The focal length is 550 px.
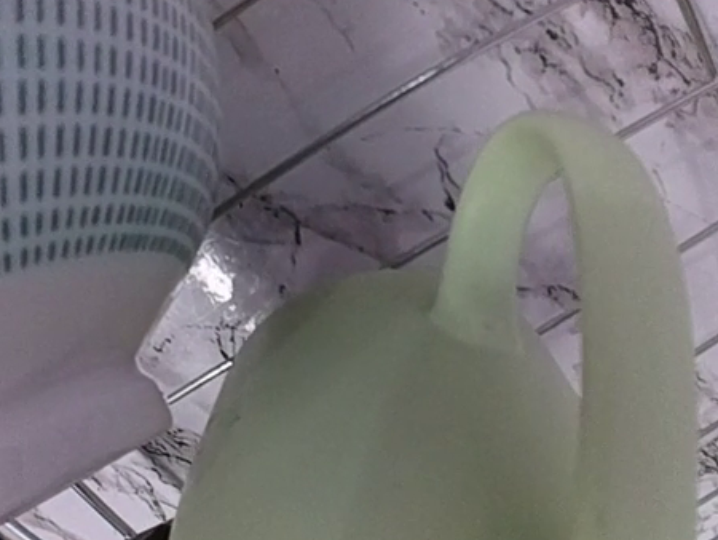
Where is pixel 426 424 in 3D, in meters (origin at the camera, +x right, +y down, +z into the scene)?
(0.009, 0.020, 0.069)

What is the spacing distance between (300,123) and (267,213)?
2.3 centimetres

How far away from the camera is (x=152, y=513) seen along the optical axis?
166 millimetres

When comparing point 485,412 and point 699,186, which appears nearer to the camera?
point 485,412

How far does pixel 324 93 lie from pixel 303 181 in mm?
22

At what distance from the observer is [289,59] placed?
121mm

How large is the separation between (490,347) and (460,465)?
2.4cm

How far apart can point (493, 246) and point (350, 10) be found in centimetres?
7.0

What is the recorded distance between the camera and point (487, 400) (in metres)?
0.07

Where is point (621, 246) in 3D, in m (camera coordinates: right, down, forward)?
(0.026, -0.002, 0.049)

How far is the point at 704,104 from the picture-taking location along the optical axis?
124 millimetres

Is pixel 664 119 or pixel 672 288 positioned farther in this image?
pixel 664 119

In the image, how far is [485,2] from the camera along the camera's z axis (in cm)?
11.7

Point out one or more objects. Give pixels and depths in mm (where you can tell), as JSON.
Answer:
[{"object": "clear glass", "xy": [193, 313]}, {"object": "mug", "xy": [404, 491], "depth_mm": 61}, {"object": "white ribbed bowl", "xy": [37, 139]}]

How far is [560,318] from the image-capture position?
0.14 metres

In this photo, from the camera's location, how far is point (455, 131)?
0.13 meters

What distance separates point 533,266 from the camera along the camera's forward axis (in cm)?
13.8

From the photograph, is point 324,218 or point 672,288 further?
point 324,218
